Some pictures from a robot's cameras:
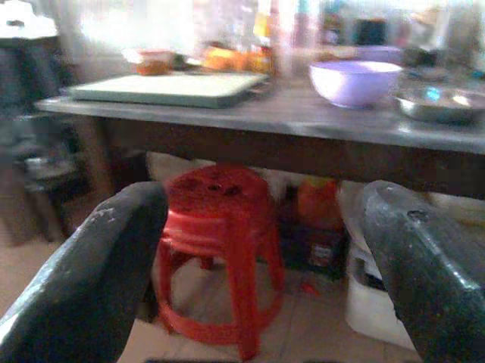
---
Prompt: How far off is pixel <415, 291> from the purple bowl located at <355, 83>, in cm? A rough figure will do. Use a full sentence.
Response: Measured point to point, the purple bowl located at <355, 83> and pixel <415, 291> are 46 cm apart.

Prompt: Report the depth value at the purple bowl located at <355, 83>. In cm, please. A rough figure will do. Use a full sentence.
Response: The purple bowl located at <355, 83> sits 47 cm from the camera.

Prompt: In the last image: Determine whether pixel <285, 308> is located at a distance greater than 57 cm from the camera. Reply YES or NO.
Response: YES.

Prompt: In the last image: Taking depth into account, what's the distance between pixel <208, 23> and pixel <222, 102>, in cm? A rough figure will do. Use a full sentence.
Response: A string stretched from pixel <208, 23> to pixel <222, 102> would measure 49 cm.

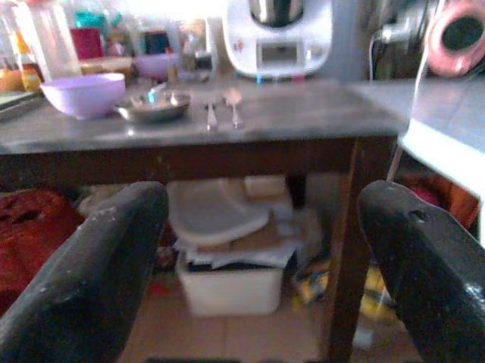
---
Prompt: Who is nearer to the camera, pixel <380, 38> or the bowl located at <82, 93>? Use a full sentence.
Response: Weighing pixel <380, 38> against the bowl located at <82, 93> for camera distance, the nearer is the bowl located at <82, 93>.

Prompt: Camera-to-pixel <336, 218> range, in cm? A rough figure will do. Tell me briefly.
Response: The camera's distance to pixel <336, 218> comes out to 61 cm.

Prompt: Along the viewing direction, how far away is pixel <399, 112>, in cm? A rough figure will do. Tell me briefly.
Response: The camera's distance to pixel <399, 112> comes out to 53 cm.

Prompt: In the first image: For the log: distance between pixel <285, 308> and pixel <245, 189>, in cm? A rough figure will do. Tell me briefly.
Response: The estimated distance from pixel <245, 189> to pixel <285, 308> is 44 cm.

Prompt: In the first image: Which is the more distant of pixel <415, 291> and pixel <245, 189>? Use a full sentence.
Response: Out of pixel <415, 291> and pixel <245, 189>, the one further from the camera is pixel <245, 189>.

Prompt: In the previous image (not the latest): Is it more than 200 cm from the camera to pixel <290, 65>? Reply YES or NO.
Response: NO.

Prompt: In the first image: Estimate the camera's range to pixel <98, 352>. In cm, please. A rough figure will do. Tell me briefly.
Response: Pixel <98, 352> sits 6 cm from the camera.

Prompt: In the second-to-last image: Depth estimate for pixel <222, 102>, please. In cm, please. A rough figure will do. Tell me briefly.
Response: Along the camera's viewing axis, pixel <222, 102> is 52 cm out.

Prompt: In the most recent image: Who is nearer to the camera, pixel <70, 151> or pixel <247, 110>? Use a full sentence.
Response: Of pixel <70, 151> and pixel <247, 110>, the camera is closer to pixel <70, 151>.

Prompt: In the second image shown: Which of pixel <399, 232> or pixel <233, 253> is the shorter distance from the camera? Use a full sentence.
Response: Between pixel <399, 232> and pixel <233, 253>, the lens is nearest to pixel <399, 232>.

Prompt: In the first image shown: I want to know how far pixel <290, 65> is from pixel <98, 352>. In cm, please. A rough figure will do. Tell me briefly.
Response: Pixel <290, 65> and pixel <98, 352> are 77 cm apart.

